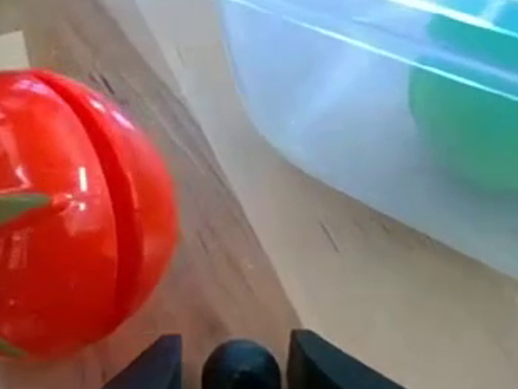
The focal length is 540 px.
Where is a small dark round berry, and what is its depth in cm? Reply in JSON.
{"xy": [242, 373], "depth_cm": 10.1}
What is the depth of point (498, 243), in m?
0.123
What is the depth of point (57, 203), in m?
0.085
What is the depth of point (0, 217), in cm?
8.3
